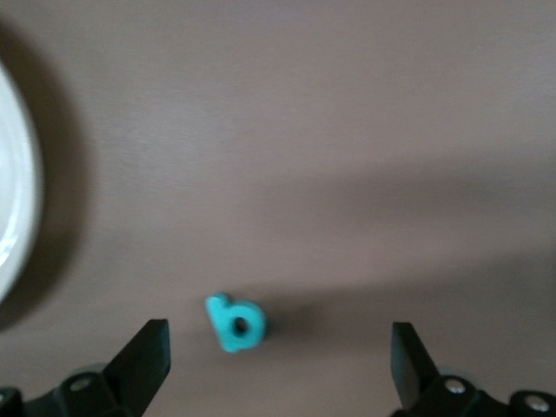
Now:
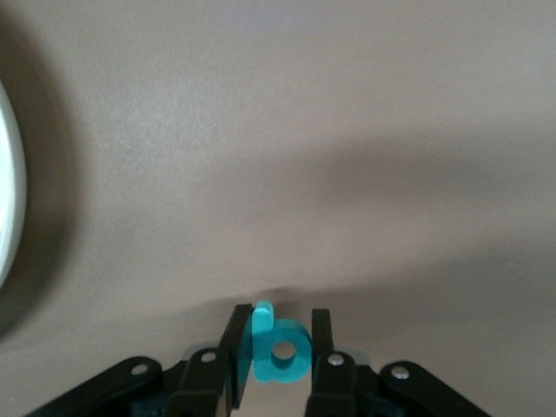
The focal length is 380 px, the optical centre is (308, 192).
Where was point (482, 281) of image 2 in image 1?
[423, 281]
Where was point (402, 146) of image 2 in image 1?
[354, 164]
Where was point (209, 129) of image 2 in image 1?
[193, 148]
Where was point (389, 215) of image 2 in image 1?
[342, 223]
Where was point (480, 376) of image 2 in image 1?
hidden
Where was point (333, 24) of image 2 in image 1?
[296, 64]
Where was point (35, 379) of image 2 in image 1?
[43, 357]
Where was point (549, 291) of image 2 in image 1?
[482, 291]
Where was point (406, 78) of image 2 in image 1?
[357, 108]
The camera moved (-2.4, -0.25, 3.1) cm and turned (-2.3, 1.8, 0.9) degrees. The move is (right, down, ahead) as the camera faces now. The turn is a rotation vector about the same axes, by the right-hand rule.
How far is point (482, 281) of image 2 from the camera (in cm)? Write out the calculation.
Same point in image 1: (423, 281)
Lens distortion: small
Corrected for the turn = (423, 281) rotated by (2.3, -1.8, -0.9) degrees = (410, 263)
Shift in x = 410 − 482 = -72 px
Pixels from centre = 410 − 308 = 102 px
Depth = (focal length × move right − pixels from centre × move ahead) / shift = (380 × (-2.4) − 102 × 3.1) / (-72) = (-912 − 316.2) / (-72) = -1228.2 / (-72) = 17.1 cm
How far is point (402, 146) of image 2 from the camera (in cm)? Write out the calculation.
Same point in image 1: (354, 164)
Lens distortion: small
Corrected for the turn = (354, 164) rotated by (2.3, -1.8, -0.9) degrees = (342, 148)
Shift in x = 342 − 402 = -60 px
Pixels from centre = 342 − 308 = 34 px
Depth = (focal length × move right − pixels from centre × move ahead) / shift = (380 × (-2.4) − 34 × 3.1) / (-60) = (-912 − 105.4) / (-60) = -1017.4 / (-60) = 17.0 cm
